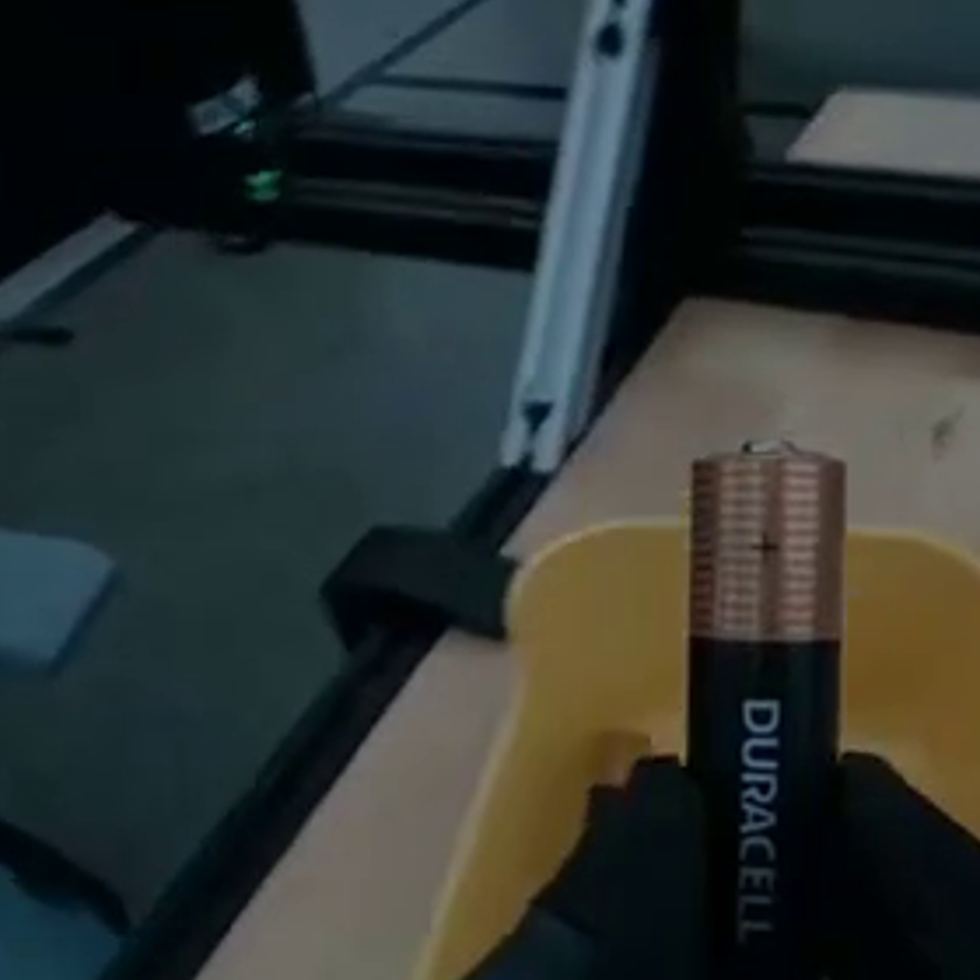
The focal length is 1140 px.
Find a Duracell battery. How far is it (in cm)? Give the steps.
Pixel: (768, 491)
Endpoints: (687, 721), (834, 723)
Size in the image = sqrt((834 - 687)^2 + (723 - 721)^2) = 147 px
True size: about 1.3 cm
Depth = focal length * true size / size in the image = 1140 * 1.3 / 147 = 10.1 cm
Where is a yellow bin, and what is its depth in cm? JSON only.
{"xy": [939, 684], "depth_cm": 24.8}
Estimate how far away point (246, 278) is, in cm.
219.1
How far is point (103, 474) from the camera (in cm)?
179.6
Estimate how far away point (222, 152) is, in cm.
49.1
